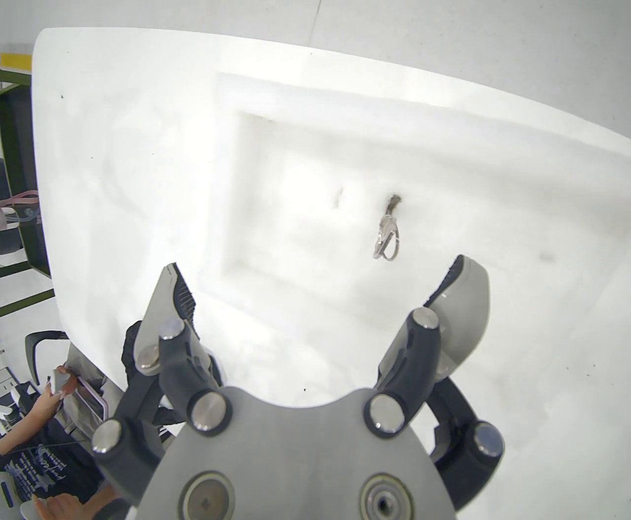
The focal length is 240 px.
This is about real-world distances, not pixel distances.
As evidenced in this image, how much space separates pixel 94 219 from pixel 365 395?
0.418 m

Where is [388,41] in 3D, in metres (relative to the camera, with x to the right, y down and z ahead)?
(0.237, -0.587, 0.609)

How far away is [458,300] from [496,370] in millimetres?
120

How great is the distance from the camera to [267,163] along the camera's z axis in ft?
0.559

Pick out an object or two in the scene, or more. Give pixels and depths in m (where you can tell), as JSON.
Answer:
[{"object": "small metal key", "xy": [387, 235]}, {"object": "white foam tray", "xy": [230, 196], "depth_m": 0.167}]

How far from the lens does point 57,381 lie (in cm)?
59.5

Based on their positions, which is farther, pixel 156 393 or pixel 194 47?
pixel 194 47

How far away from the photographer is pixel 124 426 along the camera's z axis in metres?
0.065

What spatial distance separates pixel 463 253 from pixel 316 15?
87.8 cm

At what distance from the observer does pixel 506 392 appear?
0.147 metres

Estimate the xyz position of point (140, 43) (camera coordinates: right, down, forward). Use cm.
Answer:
(-15.5, -19.9, 20.7)

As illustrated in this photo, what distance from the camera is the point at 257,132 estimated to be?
0.156 m

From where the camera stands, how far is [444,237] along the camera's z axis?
0.147 metres

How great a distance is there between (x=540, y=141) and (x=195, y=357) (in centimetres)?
17.4

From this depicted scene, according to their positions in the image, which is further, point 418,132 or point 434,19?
point 434,19

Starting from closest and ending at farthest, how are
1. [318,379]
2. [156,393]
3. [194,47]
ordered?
[156,393], [194,47], [318,379]

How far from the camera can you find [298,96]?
135 mm

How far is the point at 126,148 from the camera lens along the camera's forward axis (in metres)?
0.258
